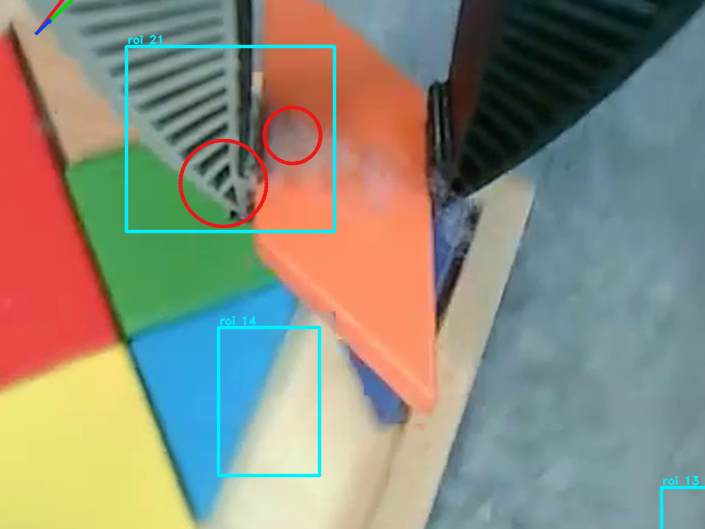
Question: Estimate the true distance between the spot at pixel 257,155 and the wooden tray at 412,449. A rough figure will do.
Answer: 6 centimeters

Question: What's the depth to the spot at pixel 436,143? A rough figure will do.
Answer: 12 centimeters

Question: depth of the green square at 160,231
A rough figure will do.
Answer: 15 centimeters

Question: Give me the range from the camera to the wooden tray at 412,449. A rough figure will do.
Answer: 14 centimeters

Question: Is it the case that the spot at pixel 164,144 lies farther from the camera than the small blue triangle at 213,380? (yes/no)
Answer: no

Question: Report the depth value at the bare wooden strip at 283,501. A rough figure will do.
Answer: 14 centimeters

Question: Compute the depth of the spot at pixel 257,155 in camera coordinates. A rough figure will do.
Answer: 12 centimeters

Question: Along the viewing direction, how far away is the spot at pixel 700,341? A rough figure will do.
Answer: 17 centimeters

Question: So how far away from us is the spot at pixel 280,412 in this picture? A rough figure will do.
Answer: 15 centimeters

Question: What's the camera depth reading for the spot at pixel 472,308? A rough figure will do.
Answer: 15 centimeters

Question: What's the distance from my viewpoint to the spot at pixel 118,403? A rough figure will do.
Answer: 14 centimeters

